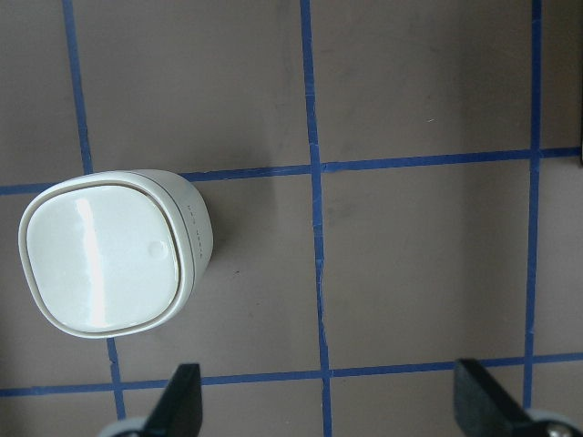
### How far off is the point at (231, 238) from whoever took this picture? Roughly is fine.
46 cm.

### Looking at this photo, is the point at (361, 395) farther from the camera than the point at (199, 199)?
Yes

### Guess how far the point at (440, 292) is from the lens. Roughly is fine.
Its depth is about 48 cm.

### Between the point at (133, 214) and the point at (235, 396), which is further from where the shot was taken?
Farther: the point at (235, 396)

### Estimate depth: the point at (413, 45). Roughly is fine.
43 cm or so.

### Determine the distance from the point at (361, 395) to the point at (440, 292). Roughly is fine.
I get 15 cm.

